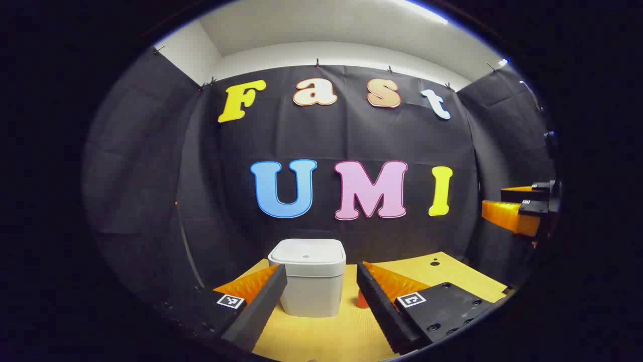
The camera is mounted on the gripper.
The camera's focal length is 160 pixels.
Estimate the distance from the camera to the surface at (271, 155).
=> Roughly 76.2 centimeters.
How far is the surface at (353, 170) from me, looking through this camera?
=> The depth is 75.2 centimeters.
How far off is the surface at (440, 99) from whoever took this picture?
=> Approximately 72.7 centimeters.
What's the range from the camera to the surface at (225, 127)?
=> I'd say 76.6 centimeters.
